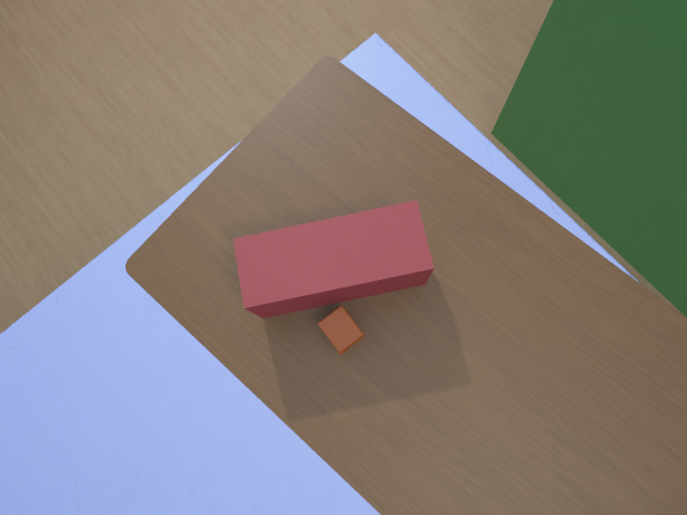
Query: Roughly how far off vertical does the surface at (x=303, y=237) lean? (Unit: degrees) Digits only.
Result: 90
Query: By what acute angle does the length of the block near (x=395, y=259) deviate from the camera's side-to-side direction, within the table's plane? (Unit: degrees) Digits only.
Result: 11
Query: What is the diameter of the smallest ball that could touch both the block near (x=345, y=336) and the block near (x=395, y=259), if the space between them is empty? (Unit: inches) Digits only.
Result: 0.2
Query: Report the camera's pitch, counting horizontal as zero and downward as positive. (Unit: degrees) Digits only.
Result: 76
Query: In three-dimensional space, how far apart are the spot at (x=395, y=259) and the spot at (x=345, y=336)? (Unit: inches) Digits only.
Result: 2.6
